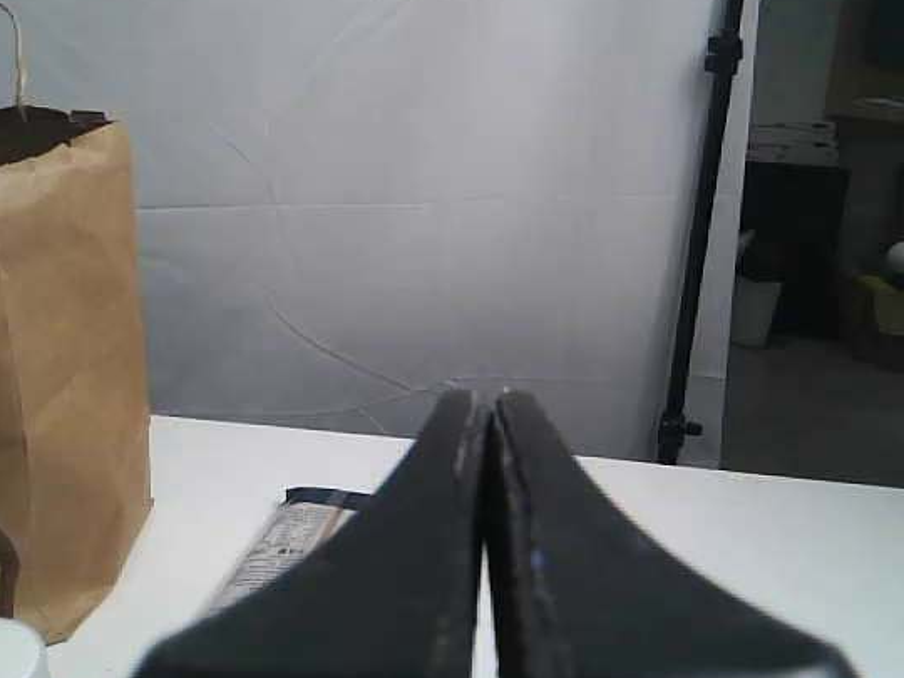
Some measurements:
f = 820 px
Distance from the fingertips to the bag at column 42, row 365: 363 millimeters.
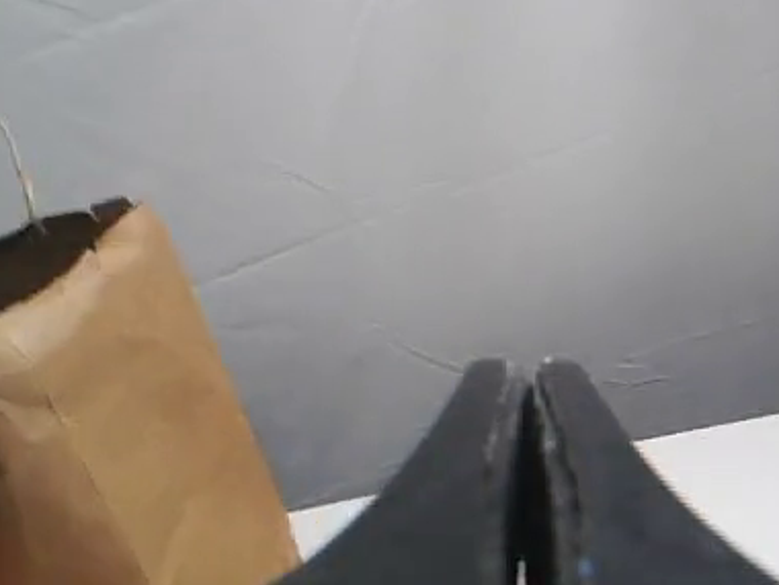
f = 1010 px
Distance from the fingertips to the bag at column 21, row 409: 331 millimeters.
